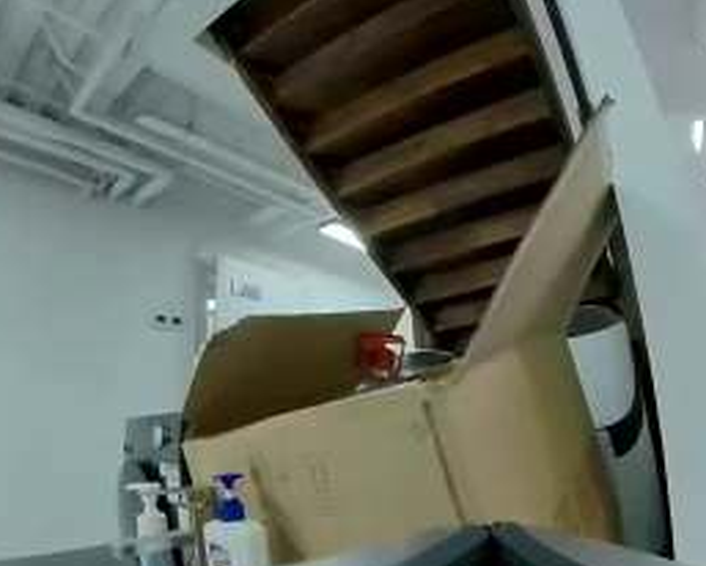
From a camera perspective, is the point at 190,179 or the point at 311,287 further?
the point at 311,287

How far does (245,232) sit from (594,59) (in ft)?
10.045

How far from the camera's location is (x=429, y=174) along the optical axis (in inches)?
79.49

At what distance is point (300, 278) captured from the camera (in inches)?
144.08

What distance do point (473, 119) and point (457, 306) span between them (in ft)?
3.897

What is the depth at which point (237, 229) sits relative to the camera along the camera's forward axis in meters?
3.318

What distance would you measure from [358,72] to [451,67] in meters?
0.417

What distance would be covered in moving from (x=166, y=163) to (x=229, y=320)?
3.718ft

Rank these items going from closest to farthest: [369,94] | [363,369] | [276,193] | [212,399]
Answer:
[212,399] → [363,369] → [369,94] → [276,193]

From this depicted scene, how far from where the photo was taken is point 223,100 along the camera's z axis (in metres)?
2.104

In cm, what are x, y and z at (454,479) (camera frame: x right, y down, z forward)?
(7.8, 16.5, 31.8)

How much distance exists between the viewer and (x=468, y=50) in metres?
1.557

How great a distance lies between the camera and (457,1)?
4.552 feet

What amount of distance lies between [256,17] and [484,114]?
43.11 inches

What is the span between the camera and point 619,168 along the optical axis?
1.620 ft

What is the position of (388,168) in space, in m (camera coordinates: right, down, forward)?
(0.156, -0.548, 2.007)

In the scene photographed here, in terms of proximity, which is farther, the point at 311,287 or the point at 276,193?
the point at 311,287

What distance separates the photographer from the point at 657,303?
1.403 ft

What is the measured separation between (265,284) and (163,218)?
2.898 ft

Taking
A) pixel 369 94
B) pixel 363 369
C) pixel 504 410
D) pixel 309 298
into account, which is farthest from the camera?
pixel 309 298

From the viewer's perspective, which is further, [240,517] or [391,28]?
[391,28]

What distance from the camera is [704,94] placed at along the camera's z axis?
12.958ft

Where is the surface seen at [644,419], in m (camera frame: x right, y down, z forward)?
(0.860, 0.411, 0.997)
